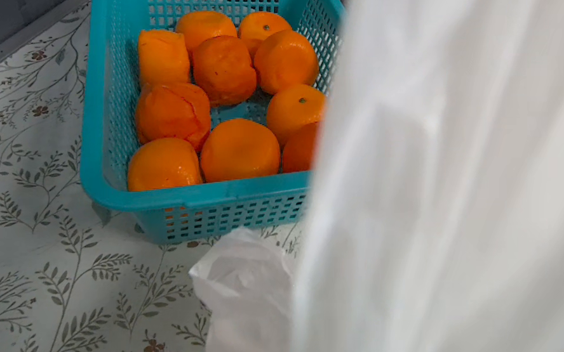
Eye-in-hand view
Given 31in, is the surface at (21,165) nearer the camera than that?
Yes.

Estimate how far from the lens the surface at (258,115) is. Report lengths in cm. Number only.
49.8

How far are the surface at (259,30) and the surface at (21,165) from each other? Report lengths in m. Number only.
0.281

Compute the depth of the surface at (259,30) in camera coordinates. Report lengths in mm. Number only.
517

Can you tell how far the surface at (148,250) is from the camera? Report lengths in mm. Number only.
384

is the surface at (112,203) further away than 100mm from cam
Yes.

